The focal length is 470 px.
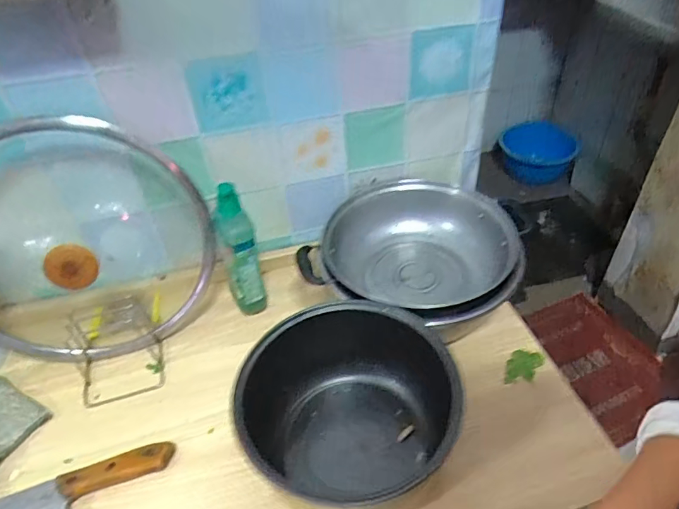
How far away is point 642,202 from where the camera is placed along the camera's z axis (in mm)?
1307

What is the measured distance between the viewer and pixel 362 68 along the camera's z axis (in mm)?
707

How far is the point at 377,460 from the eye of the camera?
1.746ft

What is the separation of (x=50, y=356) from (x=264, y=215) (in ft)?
1.144

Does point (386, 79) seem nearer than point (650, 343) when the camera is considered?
Yes

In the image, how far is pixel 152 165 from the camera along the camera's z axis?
609 millimetres

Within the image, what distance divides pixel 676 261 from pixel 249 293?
4.087 feet

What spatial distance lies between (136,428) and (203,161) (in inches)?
13.96

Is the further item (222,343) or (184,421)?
(222,343)

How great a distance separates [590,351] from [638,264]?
0.304 metres

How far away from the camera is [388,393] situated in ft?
1.951

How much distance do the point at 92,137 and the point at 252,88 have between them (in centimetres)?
19.9

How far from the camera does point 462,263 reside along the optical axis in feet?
2.369

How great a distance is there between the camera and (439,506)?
504 mm

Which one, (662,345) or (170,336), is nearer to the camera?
(170,336)

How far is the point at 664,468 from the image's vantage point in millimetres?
271

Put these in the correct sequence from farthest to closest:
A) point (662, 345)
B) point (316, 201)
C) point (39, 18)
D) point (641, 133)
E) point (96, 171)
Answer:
1. point (641, 133)
2. point (662, 345)
3. point (316, 201)
4. point (96, 171)
5. point (39, 18)

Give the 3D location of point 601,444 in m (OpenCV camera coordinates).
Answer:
(0.302, 0.219, 0.530)

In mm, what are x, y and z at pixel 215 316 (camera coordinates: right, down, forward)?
(-185, 93, 723)

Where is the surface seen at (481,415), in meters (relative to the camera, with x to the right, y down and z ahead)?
(0.175, 0.198, 0.573)

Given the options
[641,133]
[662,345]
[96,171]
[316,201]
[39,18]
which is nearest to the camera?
[39,18]

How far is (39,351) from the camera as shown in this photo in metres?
0.650

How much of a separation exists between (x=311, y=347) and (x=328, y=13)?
411 millimetres
